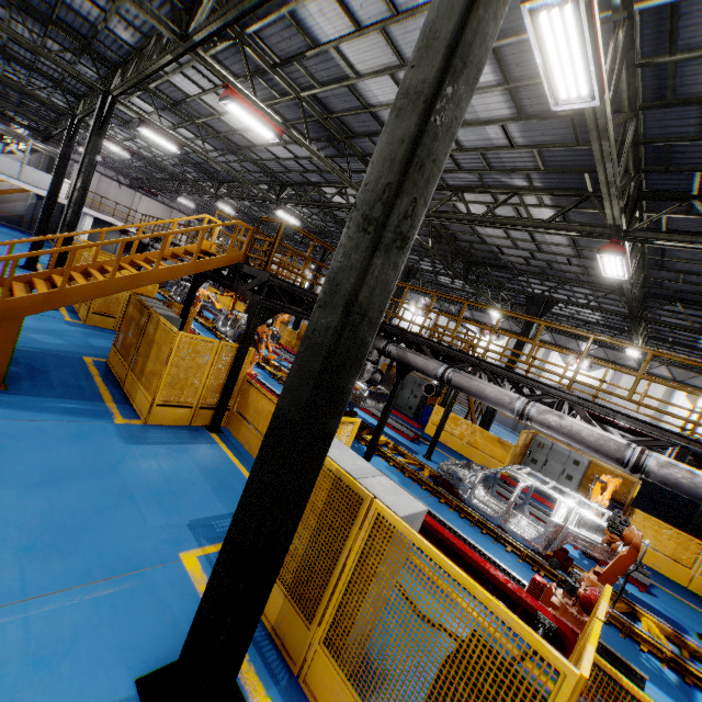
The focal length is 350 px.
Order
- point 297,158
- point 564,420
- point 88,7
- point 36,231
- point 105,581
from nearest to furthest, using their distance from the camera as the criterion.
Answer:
point 105,581
point 564,420
point 88,7
point 297,158
point 36,231

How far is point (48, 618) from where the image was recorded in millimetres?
3541

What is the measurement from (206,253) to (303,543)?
934 centimetres

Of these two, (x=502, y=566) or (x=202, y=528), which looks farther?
(x=502, y=566)

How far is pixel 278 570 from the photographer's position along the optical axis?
3.18m

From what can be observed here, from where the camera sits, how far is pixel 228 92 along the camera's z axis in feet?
27.6

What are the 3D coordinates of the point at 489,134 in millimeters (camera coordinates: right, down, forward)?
(3301, -5154, 8352)

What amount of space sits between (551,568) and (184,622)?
8099mm

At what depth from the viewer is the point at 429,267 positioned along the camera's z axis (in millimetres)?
24031

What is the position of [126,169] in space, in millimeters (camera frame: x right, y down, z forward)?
(-21988, -17794, 34406)

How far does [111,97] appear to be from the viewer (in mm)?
12219

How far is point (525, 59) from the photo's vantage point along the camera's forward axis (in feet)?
20.0

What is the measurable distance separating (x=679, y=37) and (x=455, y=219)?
6486 mm

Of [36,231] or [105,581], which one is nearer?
[105,581]

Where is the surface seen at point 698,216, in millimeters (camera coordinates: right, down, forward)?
(8098, -3134, 8188)

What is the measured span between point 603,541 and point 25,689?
879cm

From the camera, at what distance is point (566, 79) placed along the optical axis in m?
4.41

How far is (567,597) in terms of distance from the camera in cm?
614

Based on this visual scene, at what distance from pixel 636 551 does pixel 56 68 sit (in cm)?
2530

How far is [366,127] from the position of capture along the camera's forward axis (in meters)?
10.2

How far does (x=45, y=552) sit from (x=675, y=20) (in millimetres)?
10378

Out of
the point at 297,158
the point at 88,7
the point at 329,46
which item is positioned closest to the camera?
the point at 329,46

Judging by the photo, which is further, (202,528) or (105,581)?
(202,528)
